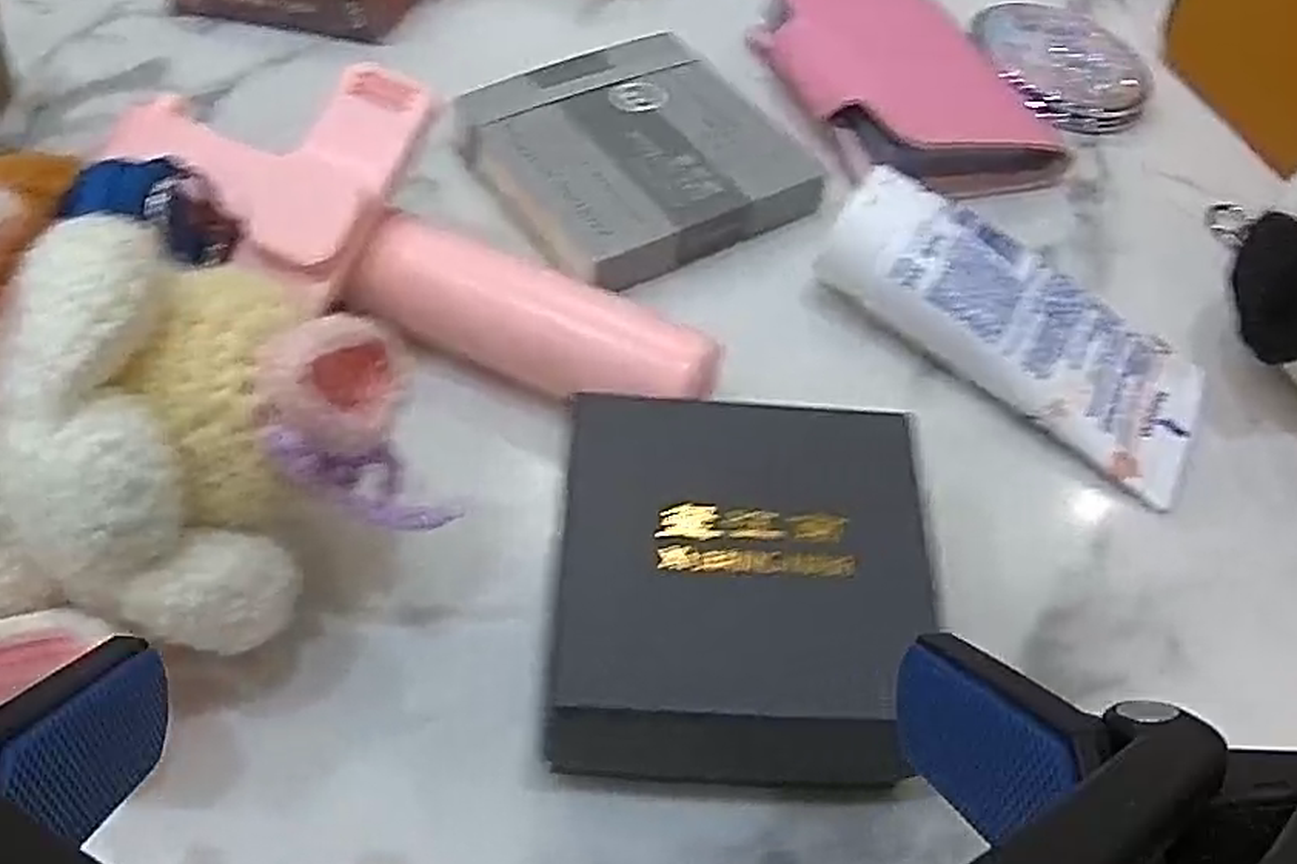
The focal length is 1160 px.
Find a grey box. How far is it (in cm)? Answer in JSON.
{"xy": [635, 156], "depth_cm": 32.0}
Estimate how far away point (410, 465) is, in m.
0.269
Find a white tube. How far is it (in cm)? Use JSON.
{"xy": [1012, 333], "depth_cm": 27.5}
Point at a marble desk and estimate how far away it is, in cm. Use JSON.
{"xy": [381, 810], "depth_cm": 21.3}
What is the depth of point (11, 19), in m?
0.404
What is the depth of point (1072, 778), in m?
0.096
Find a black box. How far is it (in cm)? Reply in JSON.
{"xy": [743, 579], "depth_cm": 20.8}
